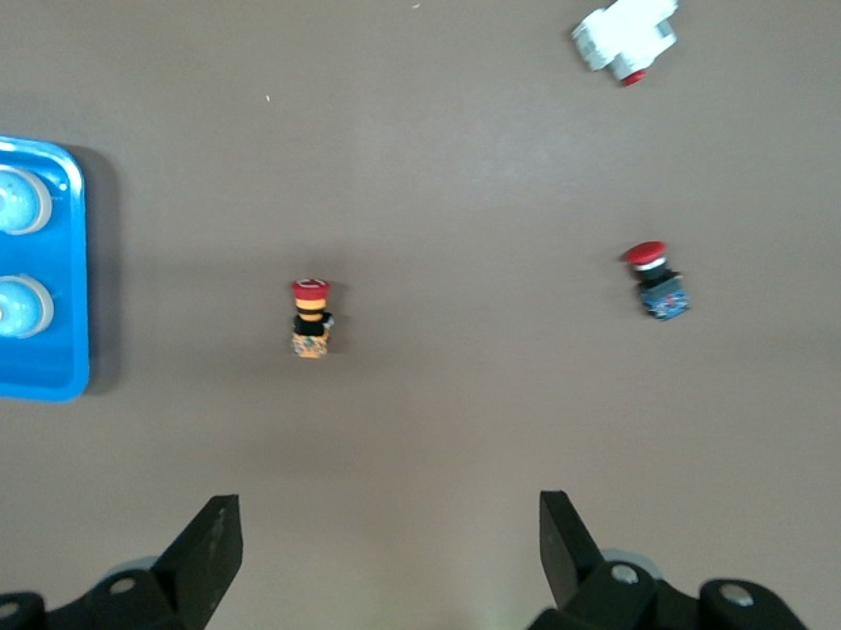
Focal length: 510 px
Could you tell me the side and height adjustment to line the gripper up with the red-capped button seen at (647, 252)? Answer in a sentence.

Move 24.1 cm right and 8.4 cm up to align with the red-capped button seen at (647, 252).

How far should the end effector advance along its axis to be level with the red-capped button seen at (647, 252)? Tell me briefly.

Approximately 36.0 cm.

